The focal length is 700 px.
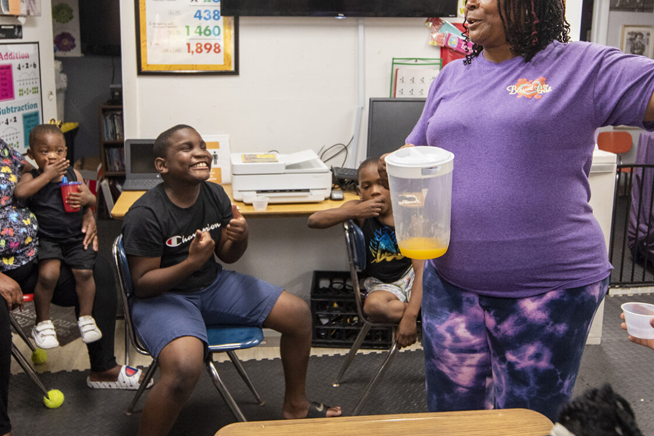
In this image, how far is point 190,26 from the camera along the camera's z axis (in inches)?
140

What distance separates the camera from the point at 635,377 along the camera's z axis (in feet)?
11.1

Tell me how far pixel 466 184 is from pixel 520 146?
0.15 metres

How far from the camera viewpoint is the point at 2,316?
2.40 m

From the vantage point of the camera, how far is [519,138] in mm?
1581

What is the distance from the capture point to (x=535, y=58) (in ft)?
5.33

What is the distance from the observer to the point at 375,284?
10.3 feet

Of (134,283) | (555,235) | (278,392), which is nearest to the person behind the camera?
(555,235)

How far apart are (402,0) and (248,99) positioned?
37.9 inches

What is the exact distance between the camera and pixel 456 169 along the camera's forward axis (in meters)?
1.67

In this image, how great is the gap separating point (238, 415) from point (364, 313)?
702 millimetres

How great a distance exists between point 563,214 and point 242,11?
7.87ft

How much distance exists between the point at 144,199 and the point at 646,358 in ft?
8.43

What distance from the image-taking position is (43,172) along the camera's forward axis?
3207 millimetres

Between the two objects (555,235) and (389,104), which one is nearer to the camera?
(555,235)

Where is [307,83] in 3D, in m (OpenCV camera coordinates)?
(-0.12, -0.74, 3.78)

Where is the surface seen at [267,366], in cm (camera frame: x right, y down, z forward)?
(-30, 71, 340)

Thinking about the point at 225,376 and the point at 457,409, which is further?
the point at 225,376

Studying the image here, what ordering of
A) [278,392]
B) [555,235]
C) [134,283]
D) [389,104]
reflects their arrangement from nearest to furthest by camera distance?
[555,235]
[134,283]
[278,392]
[389,104]

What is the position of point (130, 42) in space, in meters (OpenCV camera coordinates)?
(-1.03, -0.92, 3.53)

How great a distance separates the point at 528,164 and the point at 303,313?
1288 millimetres

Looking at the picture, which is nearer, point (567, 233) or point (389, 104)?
point (567, 233)

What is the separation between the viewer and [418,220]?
68.2 inches
